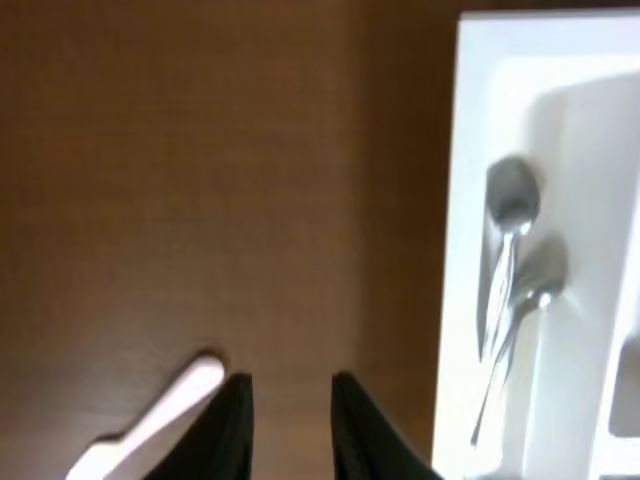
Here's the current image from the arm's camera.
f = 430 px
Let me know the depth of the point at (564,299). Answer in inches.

10.1 inches

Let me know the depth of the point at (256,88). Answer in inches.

9.5 inches

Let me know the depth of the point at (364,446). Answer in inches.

2.5 inches

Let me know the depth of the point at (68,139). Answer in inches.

9.5 inches

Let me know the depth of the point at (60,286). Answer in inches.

10.3 inches

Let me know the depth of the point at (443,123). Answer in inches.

9.8 inches

